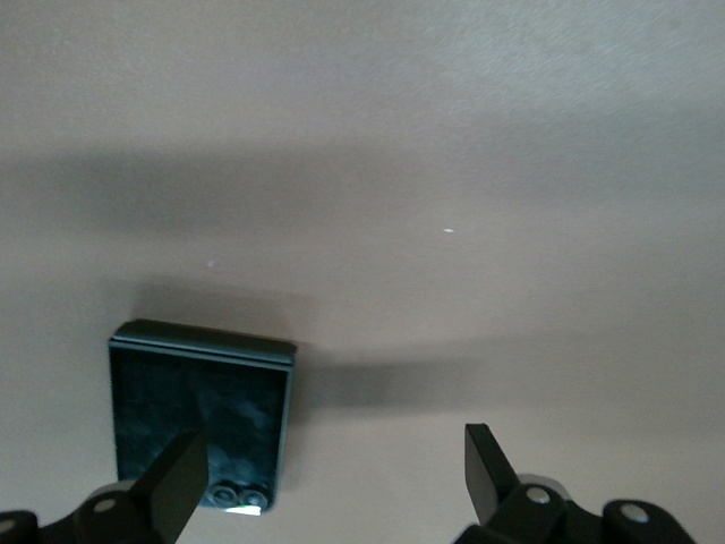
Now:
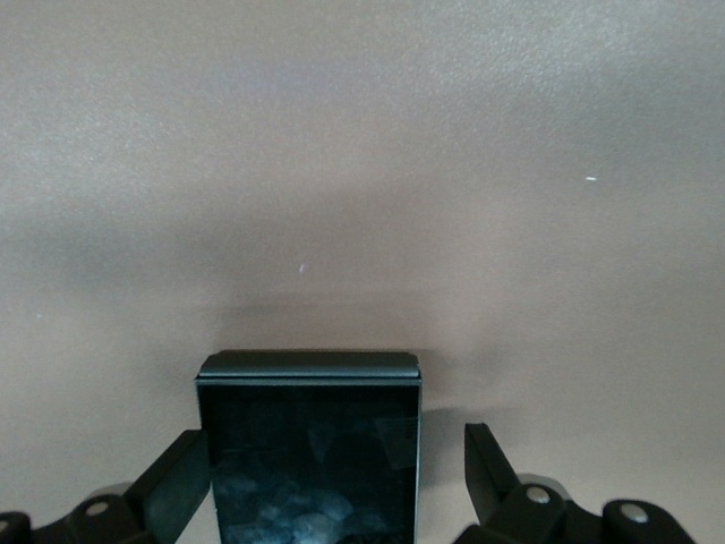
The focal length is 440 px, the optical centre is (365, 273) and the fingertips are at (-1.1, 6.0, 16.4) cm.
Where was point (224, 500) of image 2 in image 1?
[124, 440]
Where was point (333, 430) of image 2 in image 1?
[217, 396]
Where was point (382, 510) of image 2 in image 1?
[253, 464]
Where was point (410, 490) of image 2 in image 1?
[275, 451]
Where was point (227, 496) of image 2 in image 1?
[126, 437]
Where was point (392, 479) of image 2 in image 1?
[262, 441]
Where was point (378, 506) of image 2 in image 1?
[250, 460]
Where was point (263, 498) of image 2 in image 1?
[156, 442]
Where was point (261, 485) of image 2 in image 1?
[155, 432]
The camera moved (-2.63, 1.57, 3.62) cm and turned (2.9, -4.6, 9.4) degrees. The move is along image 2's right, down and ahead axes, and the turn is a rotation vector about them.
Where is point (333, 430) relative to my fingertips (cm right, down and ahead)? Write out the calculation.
Same point in image 1: (217, 396)
Lens distortion: small
With the camera's turn undone = (217, 396) rotated by (-2.9, 4.6, -9.4) degrees = (277, 437)
Parallax in x = 277 - 333 = -56 px
Pixels from centre = 277 - 365 = -88 px
Depth = (focal length · move right - pixels from centre · move ahead) / parallax = (440 · (-2.63) - (-88) · 3.62) / (-56) = (-1157.2 - (-318.56)) / (-56) = -838.64 / (-56) = 15.0 cm
Right of the camera = (x - centre x) · depth / focal length = (333 - 365) · 15.0 / 440 = -1.1 cm
Down from the camera = (y - centre y) · depth / focal length = (430 - 273) · 15.0 / 440 = 5.4 cm
From the fingertips = (right, down, depth) - fingertips = (-1.1, 5.4, 15.0) - (-1.1, 6.0, 16.4) = (0.0, -0.6, -1.4) cm
Is that point where the fingertips would close? yes
